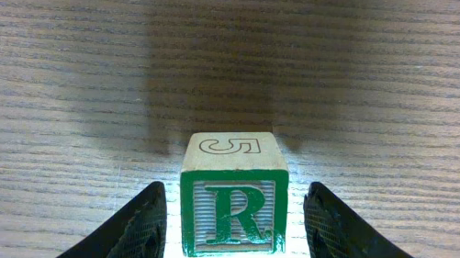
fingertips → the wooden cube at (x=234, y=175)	18 mm
